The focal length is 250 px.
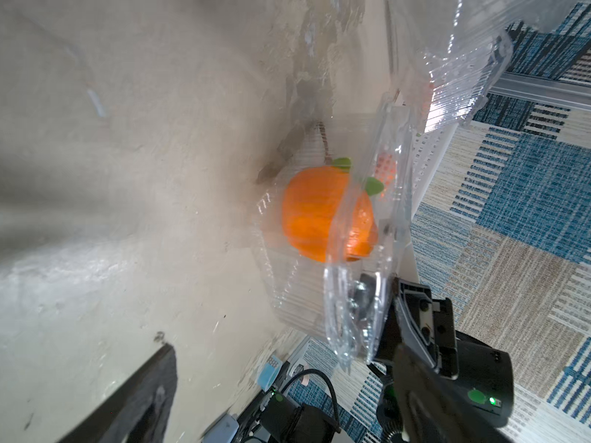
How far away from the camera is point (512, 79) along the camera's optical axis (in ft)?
1.801

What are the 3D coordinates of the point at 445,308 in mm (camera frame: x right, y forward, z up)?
(144, 247, -78)

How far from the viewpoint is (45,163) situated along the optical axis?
0.241ft

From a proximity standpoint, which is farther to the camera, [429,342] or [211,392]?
[211,392]

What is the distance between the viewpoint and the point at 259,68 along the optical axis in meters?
0.132

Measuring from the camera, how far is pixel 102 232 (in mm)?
97

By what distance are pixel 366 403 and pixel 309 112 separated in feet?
2.656

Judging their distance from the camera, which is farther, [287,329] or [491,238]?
[491,238]

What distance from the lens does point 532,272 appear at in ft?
1.845

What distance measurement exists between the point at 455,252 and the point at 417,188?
0.570 ft

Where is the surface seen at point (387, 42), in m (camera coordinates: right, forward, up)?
(0.104, 0.281, 0.191)

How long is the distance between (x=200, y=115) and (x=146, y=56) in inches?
1.23

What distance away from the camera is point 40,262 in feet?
0.273

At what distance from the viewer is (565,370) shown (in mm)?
546

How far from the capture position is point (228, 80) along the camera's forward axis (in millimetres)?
118

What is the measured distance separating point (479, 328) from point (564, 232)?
25.9 centimetres

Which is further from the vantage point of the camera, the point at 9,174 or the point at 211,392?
the point at 211,392
